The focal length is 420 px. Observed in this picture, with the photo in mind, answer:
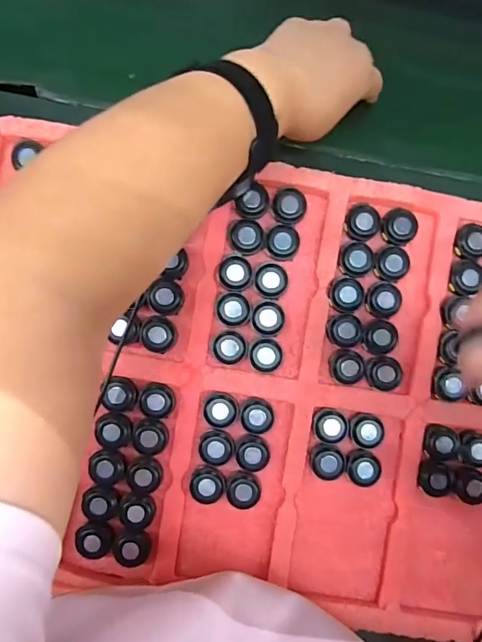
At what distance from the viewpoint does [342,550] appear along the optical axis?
35.1cm

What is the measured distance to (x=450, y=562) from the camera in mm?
346

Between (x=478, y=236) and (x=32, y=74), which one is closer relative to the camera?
(x=478, y=236)

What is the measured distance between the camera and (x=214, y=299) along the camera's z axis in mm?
362

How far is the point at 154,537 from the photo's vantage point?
1.142ft

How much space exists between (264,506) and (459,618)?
0.644ft

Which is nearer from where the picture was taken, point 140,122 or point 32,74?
point 140,122

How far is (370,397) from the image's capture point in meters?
0.358

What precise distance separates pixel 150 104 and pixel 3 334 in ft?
0.444

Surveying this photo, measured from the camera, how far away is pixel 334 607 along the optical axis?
342 millimetres

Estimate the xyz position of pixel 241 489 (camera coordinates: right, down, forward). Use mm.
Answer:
(0, 142, 343)

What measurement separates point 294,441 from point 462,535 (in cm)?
16.8

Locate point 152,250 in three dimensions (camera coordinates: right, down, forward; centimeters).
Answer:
(-4.3, -3.4, 21.1)

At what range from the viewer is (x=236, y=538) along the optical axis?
35.0 cm

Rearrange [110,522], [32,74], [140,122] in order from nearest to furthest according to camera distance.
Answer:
[140,122], [110,522], [32,74]

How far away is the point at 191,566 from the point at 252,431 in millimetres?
129

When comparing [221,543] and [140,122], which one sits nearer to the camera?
[140,122]

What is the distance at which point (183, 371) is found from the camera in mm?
357

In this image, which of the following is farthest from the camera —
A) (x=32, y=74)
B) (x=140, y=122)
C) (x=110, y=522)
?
(x=32, y=74)

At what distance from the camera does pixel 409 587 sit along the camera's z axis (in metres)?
0.343

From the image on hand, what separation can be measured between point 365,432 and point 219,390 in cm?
12.9

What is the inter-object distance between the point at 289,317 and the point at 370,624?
0.890 ft

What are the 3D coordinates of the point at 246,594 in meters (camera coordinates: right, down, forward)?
(0.004, 0.195, 0.286)
